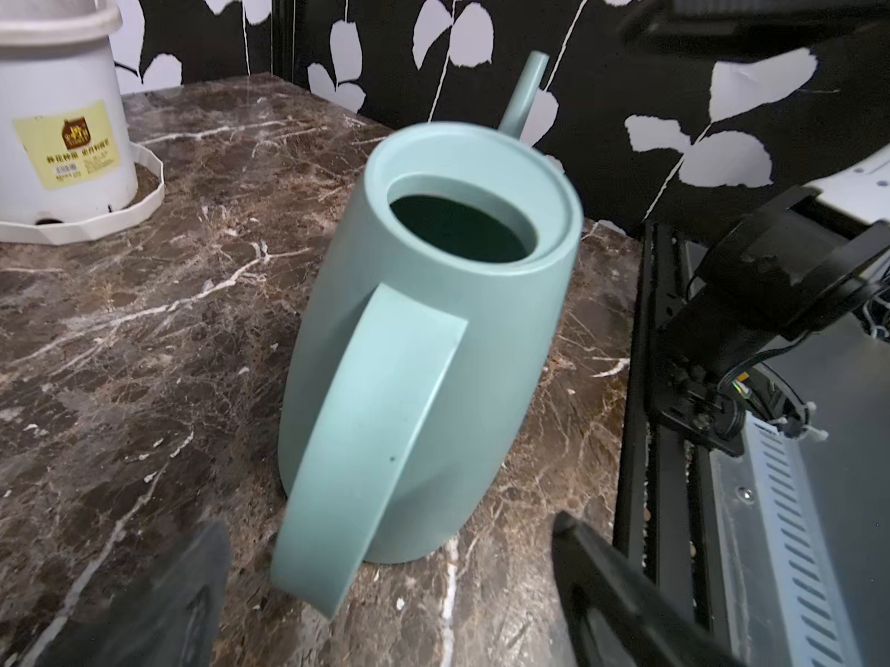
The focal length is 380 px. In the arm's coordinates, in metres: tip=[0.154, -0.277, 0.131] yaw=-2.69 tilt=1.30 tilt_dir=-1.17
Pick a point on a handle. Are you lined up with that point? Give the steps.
Handle: pixel (374, 439)
Going straight down, the gripper lands at: (341, 637)
Gap right in the picture ≈ -0.007 m, after correcting for the viewing angle (in raw pixels, the point is right of the landing spot)
Gap up in the picture ≈ 0.015 m
Picture right, in the arm's axes = (cos(yaw), sin(yaw)) = (cos(-2.69), sin(-2.69)) = (-0.900, -0.436)
Picture up, in the arm's axes = (-sin(yaw), cos(yaw)) = (0.436, -0.900)
Move = gap right × picture right + gap up × picture up = -0.007 × (-0.900, -0.436) + 0.015 × (0.436, -0.900) = (0.013, -0.010) m
Goal = tip + move = (0.154, -0.277) + (0.013, -0.010) = (0.167, -0.287) m
Length of the move = √(0.013² + (-0.010)²) = 0.016 m
Lined up (within 0.02 m)? 0.016 < 0.02, so yes
